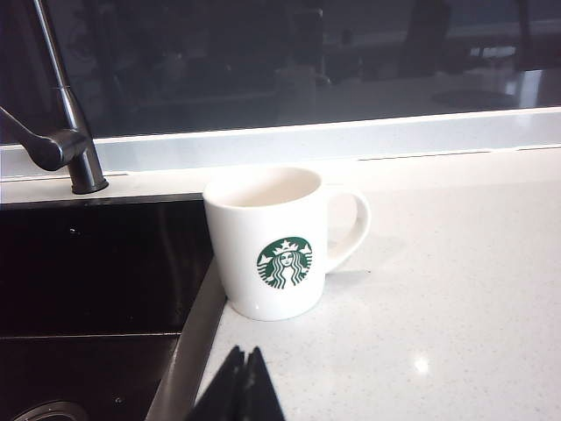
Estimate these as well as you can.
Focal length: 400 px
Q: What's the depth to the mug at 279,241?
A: It's 25.0 centimeters away.
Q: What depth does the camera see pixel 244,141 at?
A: Estimated at 59.5 centimeters.
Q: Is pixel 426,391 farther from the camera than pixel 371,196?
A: nope
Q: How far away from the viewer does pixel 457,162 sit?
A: I'd say 54.8 centimeters.
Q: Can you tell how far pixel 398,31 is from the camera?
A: About 54.3 centimeters from the camera.
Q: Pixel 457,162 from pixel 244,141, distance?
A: About 30.3 centimeters.
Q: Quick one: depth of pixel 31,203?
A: 52.3 centimeters from the camera.
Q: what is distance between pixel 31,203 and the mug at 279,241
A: approx 42.9 centimeters
